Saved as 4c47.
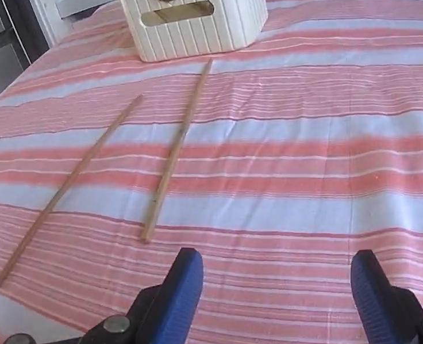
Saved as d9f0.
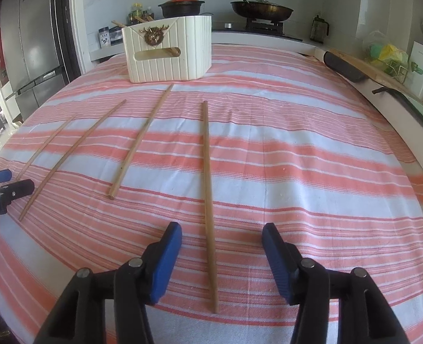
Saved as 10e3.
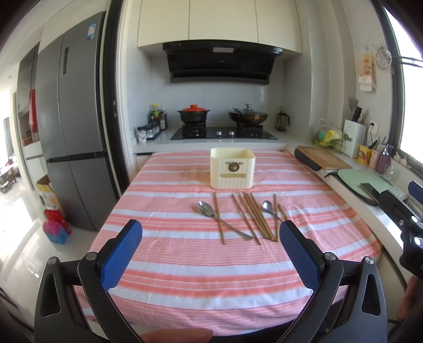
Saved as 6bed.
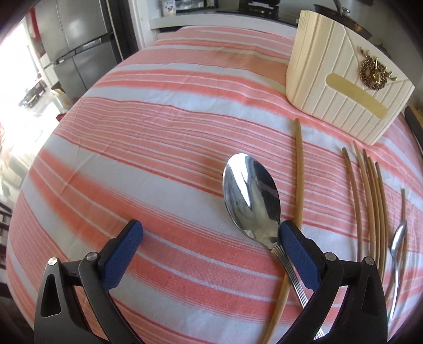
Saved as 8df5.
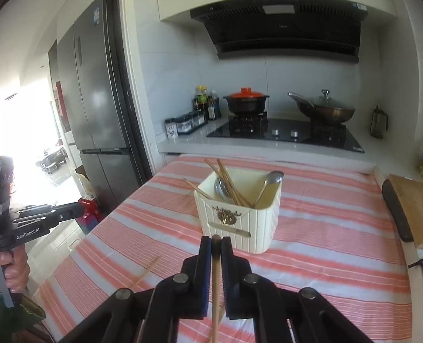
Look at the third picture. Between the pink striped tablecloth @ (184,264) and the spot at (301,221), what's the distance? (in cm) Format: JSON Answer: {"result_cm": 36.3}
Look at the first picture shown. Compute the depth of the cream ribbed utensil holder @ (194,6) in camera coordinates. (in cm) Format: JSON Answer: {"result_cm": 37.3}
